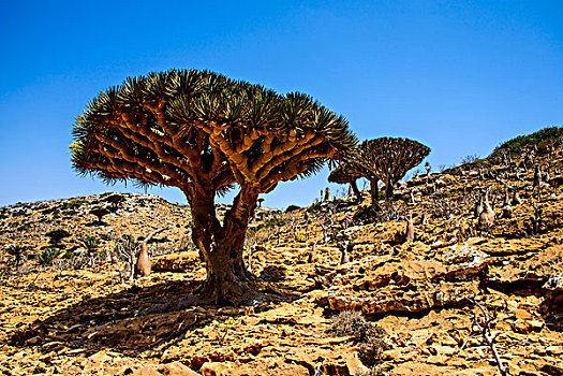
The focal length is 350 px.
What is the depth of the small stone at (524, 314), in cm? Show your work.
Endpoints: (514, 315), (533, 316)
Actual size ≈ 30.9 cm
Size in the image = √((533 − 514)² + (316 − 315)²) = 19 px
Distance from the camera = focal length × actual size / size in the image = 350 × 30.9 / 19 = 569.2 cm
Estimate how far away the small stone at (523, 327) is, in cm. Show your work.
Endpoints: (511, 325), (533, 327)
Actual size ≈ 33.7 cm
Size in the image = √((533 − 511)² + (327 − 325)²) = 22 px
Distance from the camera = focal length × actual size / size in the image = 350 × 33.7 / 22 = 536.1 cm
